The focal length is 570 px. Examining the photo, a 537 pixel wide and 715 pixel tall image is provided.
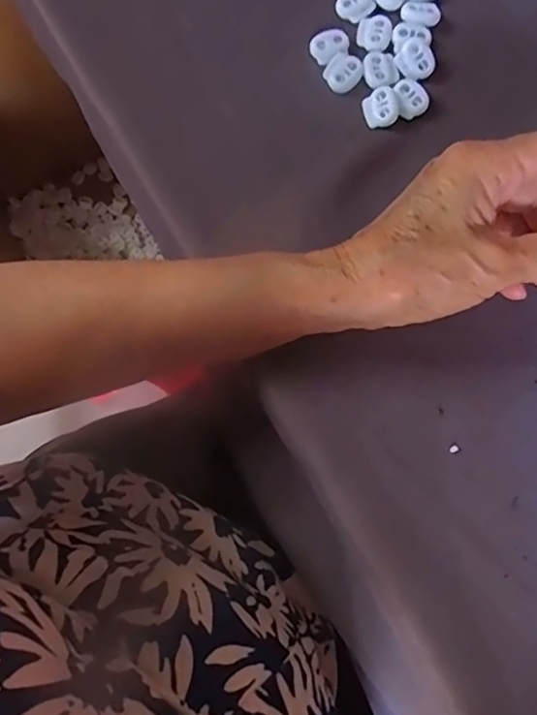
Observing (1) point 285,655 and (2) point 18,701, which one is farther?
(1) point 285,655

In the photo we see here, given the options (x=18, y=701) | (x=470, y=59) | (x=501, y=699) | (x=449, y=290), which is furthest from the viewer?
(x=470, y=59)

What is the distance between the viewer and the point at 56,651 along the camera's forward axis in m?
0.216

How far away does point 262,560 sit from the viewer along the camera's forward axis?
1.112 feet

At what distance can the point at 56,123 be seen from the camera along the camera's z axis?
2.702 ft

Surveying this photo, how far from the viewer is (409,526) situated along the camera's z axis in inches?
11.22

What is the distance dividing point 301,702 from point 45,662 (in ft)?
0.451

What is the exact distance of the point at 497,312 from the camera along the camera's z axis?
30.5cm

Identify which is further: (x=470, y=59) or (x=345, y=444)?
(x=470, y=59)

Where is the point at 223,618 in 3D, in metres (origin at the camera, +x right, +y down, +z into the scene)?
(-0.022, 0.129, 0.283)

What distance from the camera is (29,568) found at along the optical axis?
0.274 m

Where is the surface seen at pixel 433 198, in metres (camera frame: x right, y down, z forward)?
(0.071, -0.068, 0.245)

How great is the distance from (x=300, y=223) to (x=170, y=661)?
0.760ft

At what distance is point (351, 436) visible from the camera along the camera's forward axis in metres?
0.293

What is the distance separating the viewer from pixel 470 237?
0.242 meters

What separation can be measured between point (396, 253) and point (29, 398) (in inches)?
7.61

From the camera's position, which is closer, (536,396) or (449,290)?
(449,290)

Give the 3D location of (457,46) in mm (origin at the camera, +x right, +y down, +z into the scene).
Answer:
(109, -180, 332)

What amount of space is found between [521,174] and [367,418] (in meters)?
0.133

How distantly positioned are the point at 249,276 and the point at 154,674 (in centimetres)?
18.2

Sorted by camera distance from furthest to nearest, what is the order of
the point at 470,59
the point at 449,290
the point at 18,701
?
the point at 470,59
the point at 449,290
the point at 18,701

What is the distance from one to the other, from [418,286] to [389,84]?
149 mm

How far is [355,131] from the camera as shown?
1.063 feet
